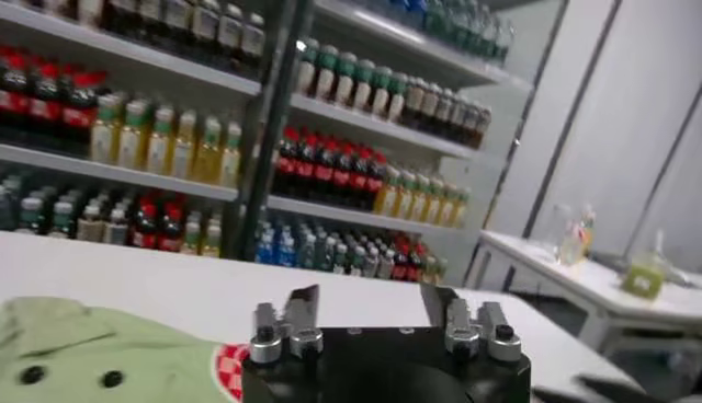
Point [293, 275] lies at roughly 0.569 metres from the camera.
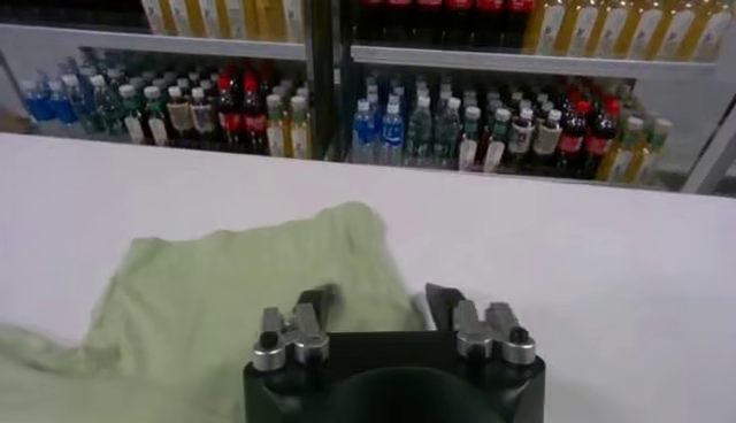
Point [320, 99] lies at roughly 0.953 metres from the camera.
